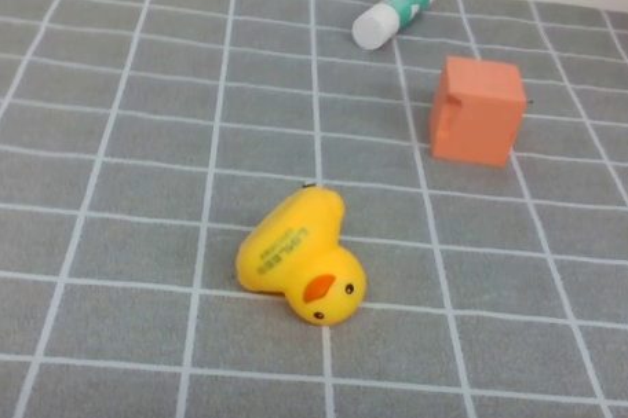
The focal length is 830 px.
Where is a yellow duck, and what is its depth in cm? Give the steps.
Pixel: (294, 256)
Endpoints: (267, 216), (357, 306)
Span in the image = sqrt((357 - 267)^2 + (306 - 216)^2) = 127 px
Real span: about 4.7 cm
Distance = focal length * real span / span in the image = 830 * 4.7 / 127 = 30.7 cm
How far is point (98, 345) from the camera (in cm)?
28.8
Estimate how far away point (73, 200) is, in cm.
34.4
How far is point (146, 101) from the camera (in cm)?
40.8
